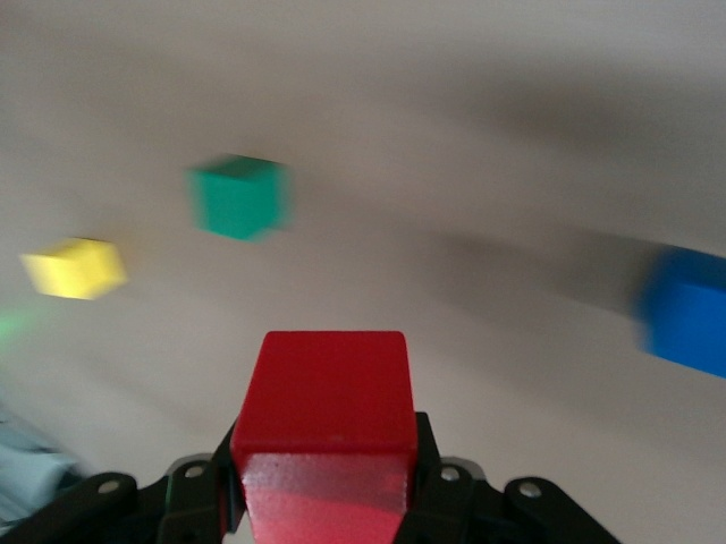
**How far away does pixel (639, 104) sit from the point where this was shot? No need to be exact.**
Around 24 centimetres.

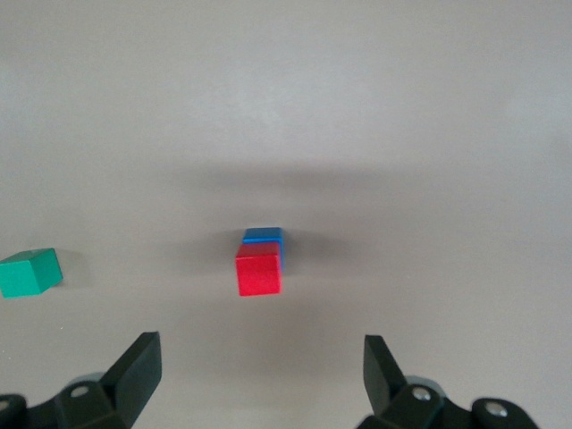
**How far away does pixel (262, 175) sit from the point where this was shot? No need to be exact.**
Around 46 centimetres.

